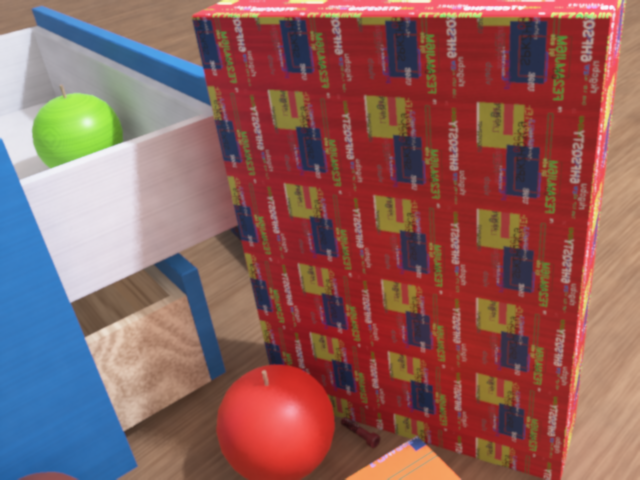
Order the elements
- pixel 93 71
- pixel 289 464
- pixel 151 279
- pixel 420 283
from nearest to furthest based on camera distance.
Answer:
pixel 420 283, pixel 289 464, pixel 151 279, pixel 93 71

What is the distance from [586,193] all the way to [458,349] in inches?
4.83

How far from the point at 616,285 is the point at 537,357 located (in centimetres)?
23.0

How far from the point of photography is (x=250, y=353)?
0.522 m

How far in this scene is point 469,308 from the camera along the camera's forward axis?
35.0 centimetres

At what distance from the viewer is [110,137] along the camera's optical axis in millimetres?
511

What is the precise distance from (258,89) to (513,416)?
0.760 ft

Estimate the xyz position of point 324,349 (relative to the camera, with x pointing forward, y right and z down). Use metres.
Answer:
(0.423, 0.003, 0.070)

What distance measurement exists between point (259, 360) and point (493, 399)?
200 mm

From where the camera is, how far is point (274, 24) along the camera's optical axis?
12.30 inches

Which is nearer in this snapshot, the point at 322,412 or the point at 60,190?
the point at 60,190

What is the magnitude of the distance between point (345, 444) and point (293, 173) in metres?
0.190

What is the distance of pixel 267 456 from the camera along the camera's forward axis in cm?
37.7

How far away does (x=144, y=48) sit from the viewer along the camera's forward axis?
0.487m

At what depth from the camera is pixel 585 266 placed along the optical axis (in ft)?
1.032

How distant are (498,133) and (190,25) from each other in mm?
1320

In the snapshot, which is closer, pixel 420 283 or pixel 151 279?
pixel 420 283

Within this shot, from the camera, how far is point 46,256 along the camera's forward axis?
348mm

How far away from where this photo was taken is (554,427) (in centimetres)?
36.7

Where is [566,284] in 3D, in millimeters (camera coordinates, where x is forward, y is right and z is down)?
(315, 118, 21)

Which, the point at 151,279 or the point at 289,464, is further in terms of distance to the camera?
the point at 151,279

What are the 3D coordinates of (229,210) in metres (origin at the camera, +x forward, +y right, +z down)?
(0.435, -0.060, -0.020)

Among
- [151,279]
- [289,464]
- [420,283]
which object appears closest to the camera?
[420,283]
